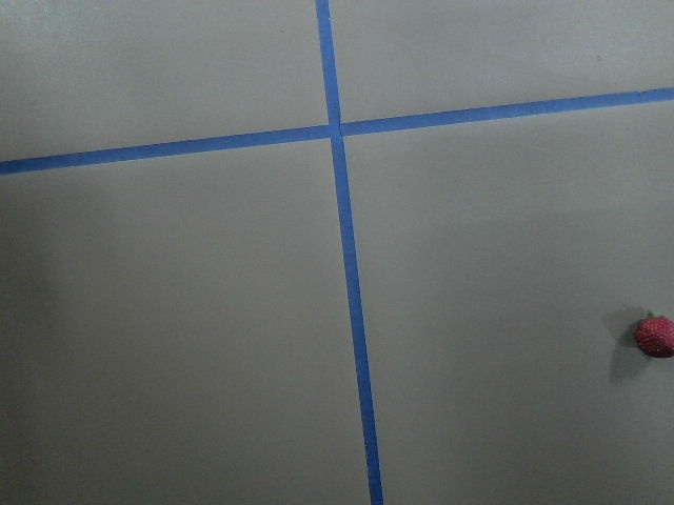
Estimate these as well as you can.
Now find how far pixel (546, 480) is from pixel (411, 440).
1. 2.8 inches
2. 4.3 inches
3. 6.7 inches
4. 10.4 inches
2. 4.3 inches
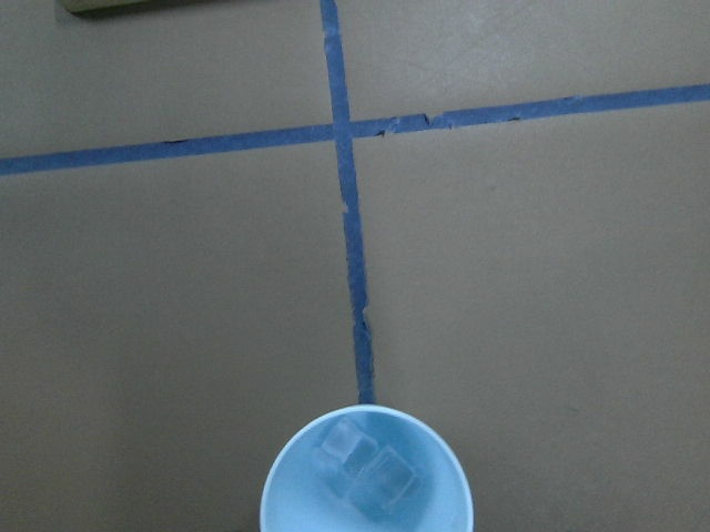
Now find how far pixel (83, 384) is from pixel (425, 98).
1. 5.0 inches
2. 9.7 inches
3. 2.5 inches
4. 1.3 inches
2. 9.7 inches
